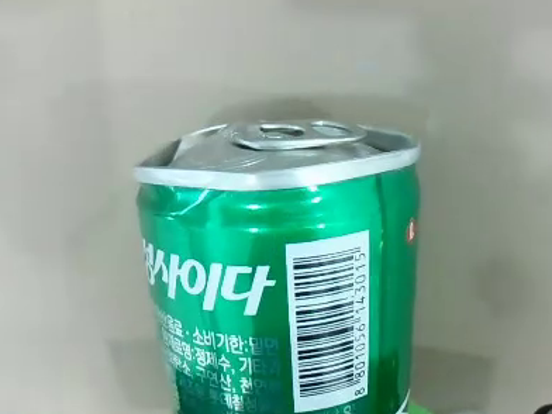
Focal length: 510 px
Q: between the surface at <218, 297> and the surface at <33, 109> which is further from camera
A: surface at <33, 109>
Q: am i right that the surface at <4, 111> is further from camera than the surface at <365, 64>
Reply YES or NO.
A: YES
Q: Which is more close to camera, the surface at <124, 280> or the surface at <392, 47>?
A: surface at <392, 47>
Q: what depth is the surface at <373, 349> at
In cm, please. Leave out the unit.
A: 8.3
Q: Find the real distance, not the image one, between the surface at <218, 297> and the surface at <373, 349>. In cm, please. Leave out the unit.
A: 2.8
